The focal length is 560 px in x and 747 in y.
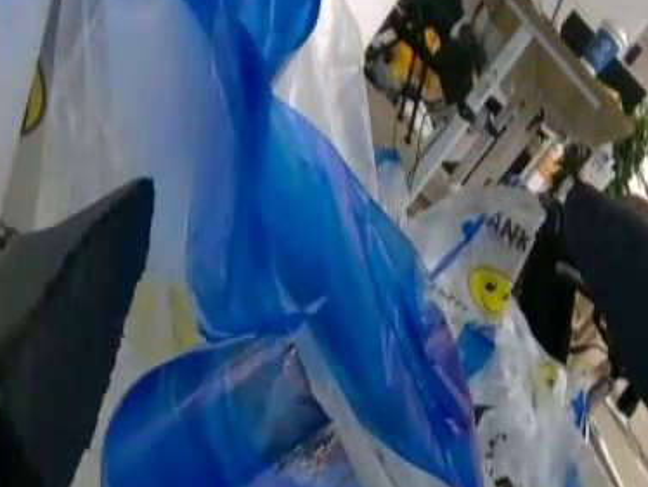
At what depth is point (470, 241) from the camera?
948 millimetres

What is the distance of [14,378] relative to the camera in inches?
3.11

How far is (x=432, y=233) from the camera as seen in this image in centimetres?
98.2

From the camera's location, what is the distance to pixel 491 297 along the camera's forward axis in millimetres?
967

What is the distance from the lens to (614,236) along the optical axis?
0.11 metres

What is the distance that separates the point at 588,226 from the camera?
12.1 cm
